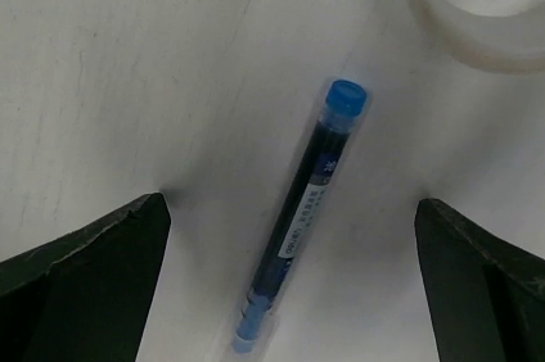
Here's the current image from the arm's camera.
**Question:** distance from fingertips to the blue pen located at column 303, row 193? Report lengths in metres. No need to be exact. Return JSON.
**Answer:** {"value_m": 0.01}

